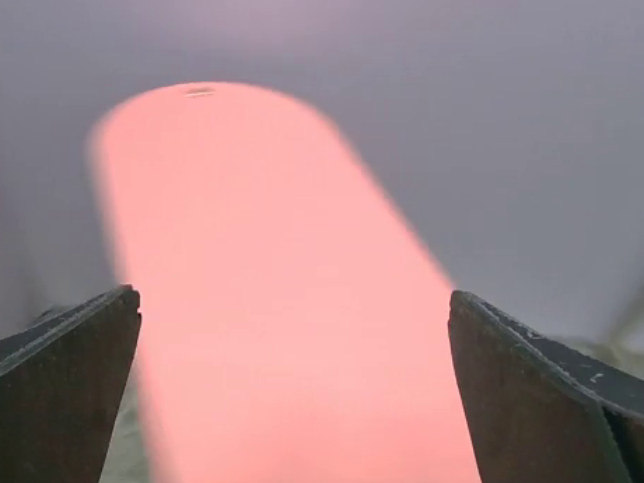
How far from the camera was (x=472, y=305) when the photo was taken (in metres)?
0.13

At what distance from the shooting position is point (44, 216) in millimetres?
604

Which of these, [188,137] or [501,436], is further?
[188,137]

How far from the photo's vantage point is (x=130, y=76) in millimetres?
496

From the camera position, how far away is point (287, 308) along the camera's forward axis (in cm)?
30.5

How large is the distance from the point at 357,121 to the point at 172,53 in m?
0.18

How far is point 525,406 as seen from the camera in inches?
3.75

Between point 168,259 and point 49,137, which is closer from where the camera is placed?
point 168,259

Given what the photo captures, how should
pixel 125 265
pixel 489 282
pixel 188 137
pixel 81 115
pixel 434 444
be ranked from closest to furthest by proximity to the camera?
pixel 434 444, pixel 125 265, pixel 188 137, pixel 81 115, pixel 489 282

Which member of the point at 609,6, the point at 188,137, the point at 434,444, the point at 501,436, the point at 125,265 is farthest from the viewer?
the point at 609,6

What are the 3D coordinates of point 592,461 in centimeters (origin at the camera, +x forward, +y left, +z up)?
(7.2, -3.6, -2.9)

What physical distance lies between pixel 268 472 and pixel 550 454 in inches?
6.91

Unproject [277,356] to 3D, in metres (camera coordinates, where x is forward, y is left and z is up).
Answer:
(0.281, 0.023, -0.059)

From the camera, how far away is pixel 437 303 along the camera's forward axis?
325mm

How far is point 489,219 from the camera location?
2.103 ft

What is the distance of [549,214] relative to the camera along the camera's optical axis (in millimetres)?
639

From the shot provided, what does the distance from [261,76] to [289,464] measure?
1.196 ft

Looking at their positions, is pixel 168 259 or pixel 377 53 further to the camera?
pixel 377 53

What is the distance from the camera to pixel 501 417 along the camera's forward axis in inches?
4.19

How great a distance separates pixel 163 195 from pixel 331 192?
0.376 feet

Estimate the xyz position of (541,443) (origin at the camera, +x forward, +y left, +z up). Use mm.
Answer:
(89, -35, -33)

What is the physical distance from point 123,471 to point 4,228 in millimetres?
298

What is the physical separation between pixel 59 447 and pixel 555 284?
720 mm
